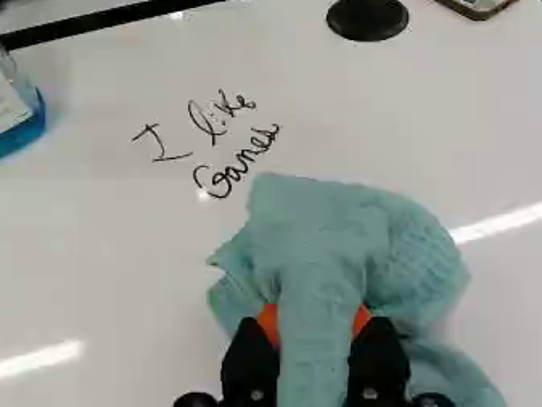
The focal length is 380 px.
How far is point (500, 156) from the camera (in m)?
0.315
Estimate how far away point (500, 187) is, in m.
0.299
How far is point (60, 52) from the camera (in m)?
0.412
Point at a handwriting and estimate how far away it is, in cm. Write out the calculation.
Pixel: (219, 185)
Edge pixels: (201, 189), (277, 135)
Span in pixels = √((277 - 201)² + (189 - 135)²) = 93 px
Real span ≈ 8.2 cm
Distance = focal length · real span / span in pixels = 380 · 8.2 / 93 = 33.5 cm
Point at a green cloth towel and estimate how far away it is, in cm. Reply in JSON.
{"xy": [322, 246], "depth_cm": 15.6}
